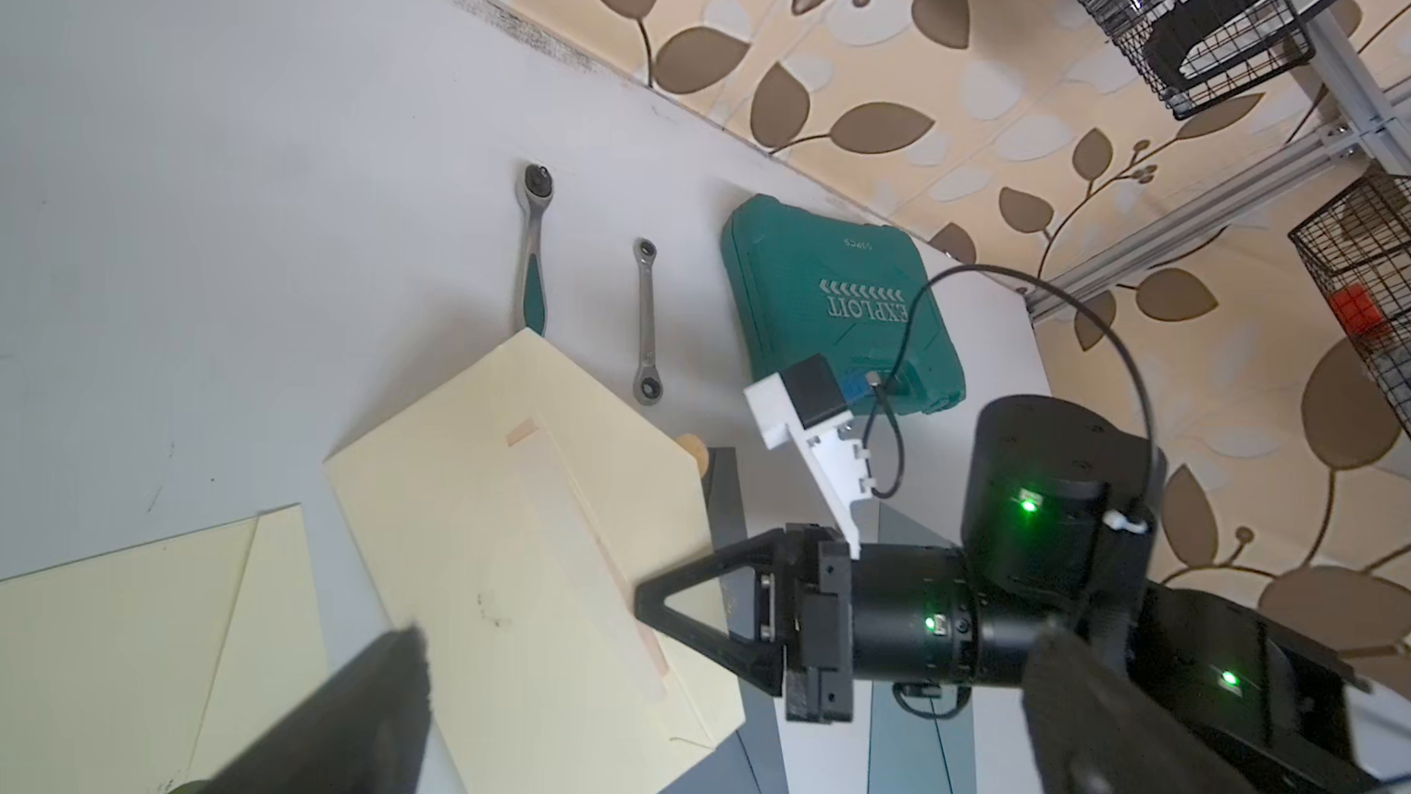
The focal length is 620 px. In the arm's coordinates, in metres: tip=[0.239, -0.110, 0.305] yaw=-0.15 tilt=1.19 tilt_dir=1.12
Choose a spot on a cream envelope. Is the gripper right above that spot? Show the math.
Cream envelope: pixel (148, 652)
Going straight down, the gripper lands at: (358, 747)
Offset right in the image ≈ -0.091 m
Offset up in the image ≈ 0.030 m
Image right, in the arm's axes = (cos(yaw), sin(yaw)) = (cos(-0.15), sin(-0.15)) = (0.989, -0.149)
Image up, in the arm's axes = (-sin(yaw), cos(yaw)) = (0.149, 0.989)
Move = offset right * image right + offset up * image up = -0.091 * (0.989, -0.149) + 0.030 * (0.149, 0.989) = (-0.086, 0.043) m
Goal = tip + move = (0.239, -0.110) + (-0.086, 0.043) = (0.153, -0.067) m
Length of the move = sqrt((-0.086)^2 + 0.043^2) = 0.096 m
Lined up (within 0.02 m)? 0.096 >= 0.02, so no
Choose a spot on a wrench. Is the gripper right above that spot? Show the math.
Wrench: pixel (648, 387)
Going straight down, the gripper lands at: (358, 747)
Offset right in the image ≈ 0.131 m
Offset up in the image ≈ 0.218 m
Image right, in the arm's axes = (cos(yaw), sin(yaw)) = (cos(-0.15), sin(-0.15)) = (0.989, -0.149)
Image up, in the arm's axes = (-sin(yaw), cos(yaw)) = (0.149, 0.989)
Move = offset right * image right + offset up * image up = 0.131 * (0.989, -0.149) + 0.218 * (0.149, 0.989) = (0.162, 0.196) m
Goal = tip + move = (0.239, -0.110) + (0.162, 0.196) = (0.401, 0.086) m
Length of the move = sqrt(0.162^2 + 0.196^2) = 0.254 m
Lined up (within 0.02 m)? 0.254 >= 0.02, so no
